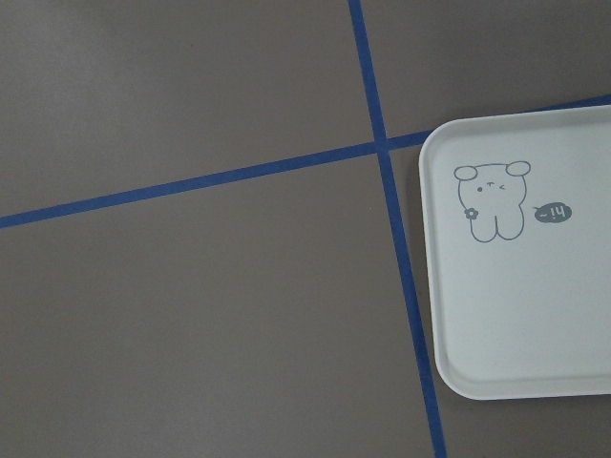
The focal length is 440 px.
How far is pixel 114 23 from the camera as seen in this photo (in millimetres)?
395

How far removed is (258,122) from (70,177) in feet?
0.579

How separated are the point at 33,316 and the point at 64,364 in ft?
0.168

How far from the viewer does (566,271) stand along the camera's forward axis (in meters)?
0.352

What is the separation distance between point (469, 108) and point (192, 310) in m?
0.288

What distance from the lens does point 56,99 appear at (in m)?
0.399

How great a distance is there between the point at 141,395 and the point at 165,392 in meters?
0.022

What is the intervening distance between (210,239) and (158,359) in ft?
0.375

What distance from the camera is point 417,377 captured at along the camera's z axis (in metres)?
0.364

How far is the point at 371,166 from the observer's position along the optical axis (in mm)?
370

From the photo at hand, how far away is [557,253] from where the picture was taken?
353 mm

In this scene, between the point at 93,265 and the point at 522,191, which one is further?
the point at 93,265

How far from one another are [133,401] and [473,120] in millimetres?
370

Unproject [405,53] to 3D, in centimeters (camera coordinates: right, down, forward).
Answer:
(8.3, -14.8, 37.0)

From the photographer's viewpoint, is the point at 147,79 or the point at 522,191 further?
the point at 147,79

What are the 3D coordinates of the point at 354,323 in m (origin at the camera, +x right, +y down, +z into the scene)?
(0.040, 0.077, 0.370)

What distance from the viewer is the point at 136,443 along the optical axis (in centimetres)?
38.5

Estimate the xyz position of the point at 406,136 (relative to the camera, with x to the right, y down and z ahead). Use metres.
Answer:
(0.083, -0.078, 0.368)

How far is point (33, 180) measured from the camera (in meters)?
0.400

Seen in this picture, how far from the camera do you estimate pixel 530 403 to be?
35.4 cm

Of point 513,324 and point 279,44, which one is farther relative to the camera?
point 279,44
